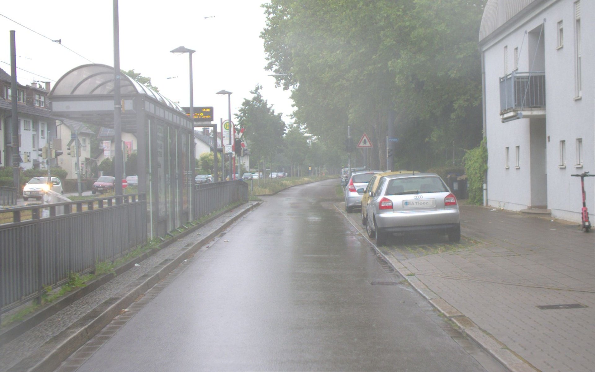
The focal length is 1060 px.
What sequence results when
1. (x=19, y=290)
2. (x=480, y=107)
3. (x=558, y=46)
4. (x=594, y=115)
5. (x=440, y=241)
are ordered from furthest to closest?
(x=480, y=107), (x=558, y=46), (x=594, y=115), (x=440, y=241), (x=19, y=290)

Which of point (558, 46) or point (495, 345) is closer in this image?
point (495, 345)

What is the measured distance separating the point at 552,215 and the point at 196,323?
18.7 metres

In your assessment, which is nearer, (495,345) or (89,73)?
(495,345)

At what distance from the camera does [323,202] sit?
5091 cm

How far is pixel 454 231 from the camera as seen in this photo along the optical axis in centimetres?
2111

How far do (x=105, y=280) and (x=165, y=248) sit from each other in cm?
521

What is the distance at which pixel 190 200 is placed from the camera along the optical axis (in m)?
23.3

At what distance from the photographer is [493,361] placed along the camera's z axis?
8.68 m

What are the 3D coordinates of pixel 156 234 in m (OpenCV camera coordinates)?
(-2.33, 0.86, 17.82)

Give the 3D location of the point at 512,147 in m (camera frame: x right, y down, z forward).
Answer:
(6.99, -1.13, 34.21)

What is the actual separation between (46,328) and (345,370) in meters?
2.93

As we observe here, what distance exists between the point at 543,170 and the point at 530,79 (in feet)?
10.5

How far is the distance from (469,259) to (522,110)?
1126 cm

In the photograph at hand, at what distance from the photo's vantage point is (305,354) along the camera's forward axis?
8898 mm

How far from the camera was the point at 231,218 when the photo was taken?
1248 inches

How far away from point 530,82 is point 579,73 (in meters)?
2.85

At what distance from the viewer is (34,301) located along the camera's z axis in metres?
9.72

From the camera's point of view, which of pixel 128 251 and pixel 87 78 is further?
pixel 87 78

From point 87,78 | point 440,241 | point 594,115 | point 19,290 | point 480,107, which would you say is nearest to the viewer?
point 19,290

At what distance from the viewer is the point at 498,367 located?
27.7 ft

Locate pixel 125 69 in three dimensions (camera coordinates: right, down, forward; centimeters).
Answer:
(-284, -186, 1773)

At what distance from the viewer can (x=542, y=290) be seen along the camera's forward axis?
1341 centimetres
